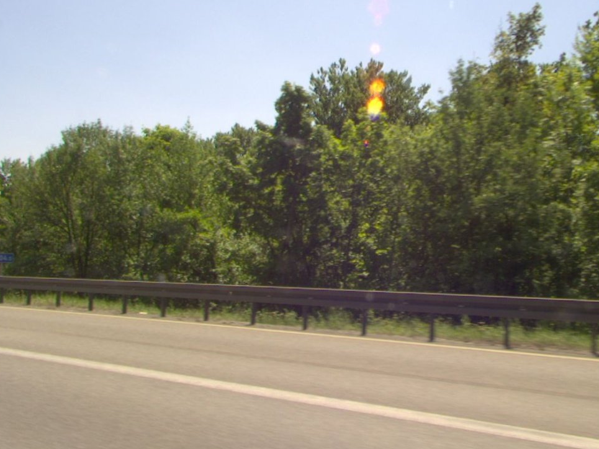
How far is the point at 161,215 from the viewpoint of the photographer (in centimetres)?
2320

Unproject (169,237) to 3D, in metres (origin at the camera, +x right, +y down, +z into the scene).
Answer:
(-4.93, 0.51, 23.90)

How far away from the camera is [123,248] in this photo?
24.8 meters

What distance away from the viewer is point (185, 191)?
24905 mm

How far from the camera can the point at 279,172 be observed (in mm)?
21354

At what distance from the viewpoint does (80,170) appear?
24919mm

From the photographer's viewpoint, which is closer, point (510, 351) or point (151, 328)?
point (510, 351)

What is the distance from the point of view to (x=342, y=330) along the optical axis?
12155 millimetres

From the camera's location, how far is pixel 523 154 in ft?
47.1

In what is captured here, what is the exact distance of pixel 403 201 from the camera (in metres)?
18.7

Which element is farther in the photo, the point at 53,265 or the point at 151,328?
the point at 53,265

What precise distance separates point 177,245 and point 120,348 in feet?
43.4

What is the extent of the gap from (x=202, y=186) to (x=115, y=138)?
14.0 feet

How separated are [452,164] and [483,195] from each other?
2551 mm

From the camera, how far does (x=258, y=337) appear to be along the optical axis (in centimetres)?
1043

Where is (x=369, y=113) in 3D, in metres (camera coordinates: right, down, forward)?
(2.56, -3.86, 21.92)

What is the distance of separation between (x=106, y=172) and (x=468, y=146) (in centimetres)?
1311

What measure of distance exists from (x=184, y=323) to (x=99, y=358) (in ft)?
12.8

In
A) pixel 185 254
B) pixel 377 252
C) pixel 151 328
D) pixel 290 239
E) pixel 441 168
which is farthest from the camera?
pixel 185 254

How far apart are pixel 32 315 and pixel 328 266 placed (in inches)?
561

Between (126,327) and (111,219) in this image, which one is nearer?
(126,327)

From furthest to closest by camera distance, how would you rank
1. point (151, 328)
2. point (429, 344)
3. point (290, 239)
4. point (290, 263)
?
1. point (290, 263)
2. point (290, 239)
3. point (151, 328)
4. point (429, 344)

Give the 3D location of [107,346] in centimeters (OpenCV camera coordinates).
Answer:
(-290, 180, 953)
